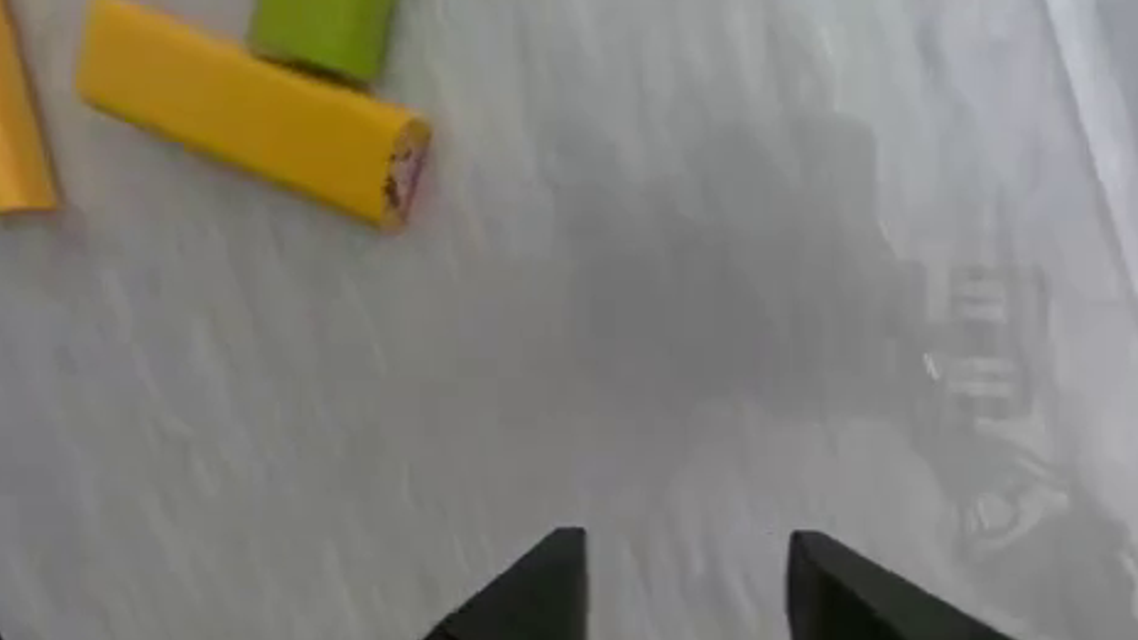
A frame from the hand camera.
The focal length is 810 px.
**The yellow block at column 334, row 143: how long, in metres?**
0.078 metres

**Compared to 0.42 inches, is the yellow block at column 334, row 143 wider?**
Yes

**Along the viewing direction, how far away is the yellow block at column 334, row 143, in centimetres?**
16.7 centimetres

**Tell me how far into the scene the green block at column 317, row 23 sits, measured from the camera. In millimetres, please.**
160 millimetres

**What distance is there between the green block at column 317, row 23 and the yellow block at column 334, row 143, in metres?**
0.023 metres

